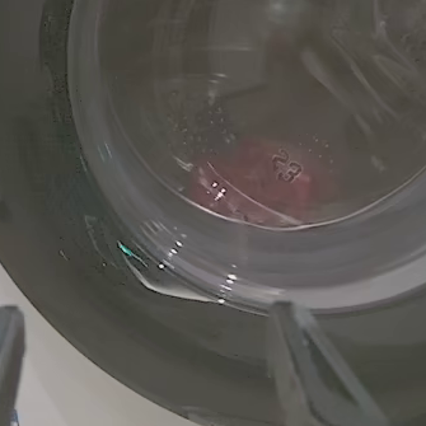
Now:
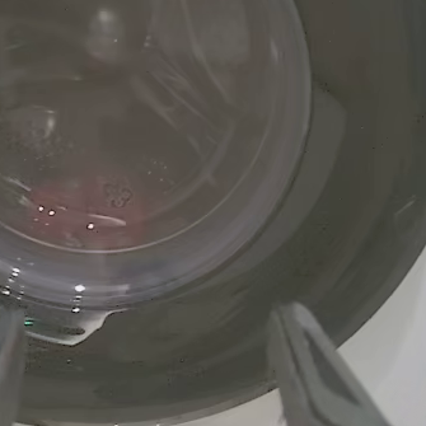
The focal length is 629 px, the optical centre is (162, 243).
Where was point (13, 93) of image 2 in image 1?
[207, 58]
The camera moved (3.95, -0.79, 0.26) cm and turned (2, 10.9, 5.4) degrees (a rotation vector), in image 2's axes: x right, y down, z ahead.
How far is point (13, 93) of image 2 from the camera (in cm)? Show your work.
In image 1: (207, 58)
Lens distortion: small
With the camera's turn undone = (207, 58) rotated by (-2, -10.9, -5.4) degrees = (71, 83)
Disparity in x = 71 − 13 = 58 px
Pixels from centre = 71 − 162 = -91 px
Depth = (focal length × move right − pixels from centre × move ahead) ÷ disparity = (629 × 3.95 − (-91) × 0.26) ÷ 58 = (2484.55 − (-23.66)) ÷ 58 = 2508.21 ÷ 58 = 43.2 cm
